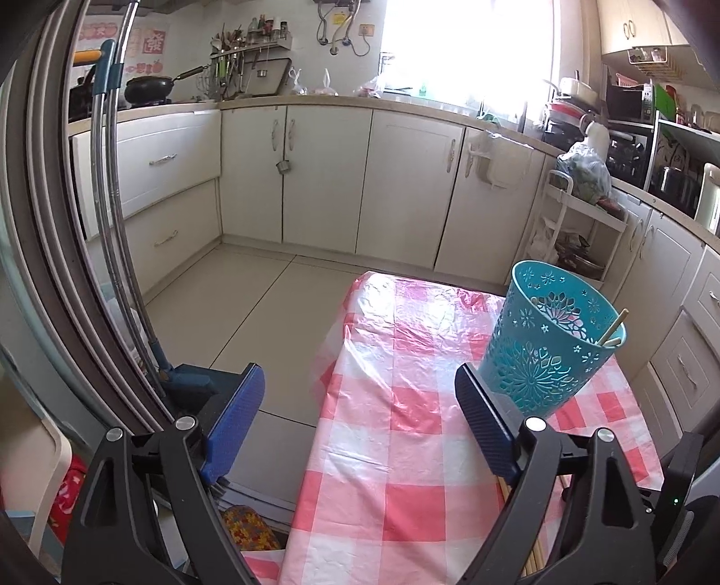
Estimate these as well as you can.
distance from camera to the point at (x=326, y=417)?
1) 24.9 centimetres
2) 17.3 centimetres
1
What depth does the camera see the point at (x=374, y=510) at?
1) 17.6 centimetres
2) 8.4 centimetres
1
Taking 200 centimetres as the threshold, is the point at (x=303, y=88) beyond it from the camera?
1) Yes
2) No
2
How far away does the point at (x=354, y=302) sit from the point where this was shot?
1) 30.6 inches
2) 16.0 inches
2
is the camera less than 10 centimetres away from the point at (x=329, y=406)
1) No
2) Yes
1
